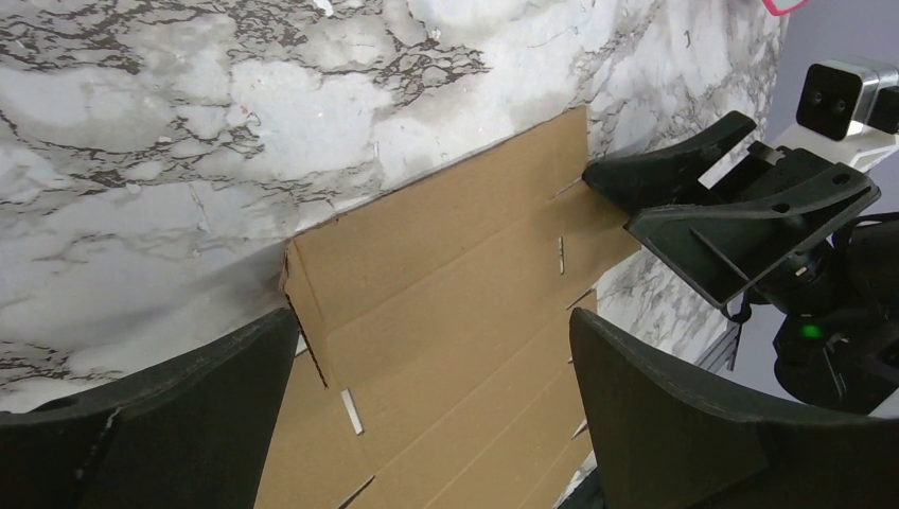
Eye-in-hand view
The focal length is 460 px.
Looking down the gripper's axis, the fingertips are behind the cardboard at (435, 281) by 6 centimetres.
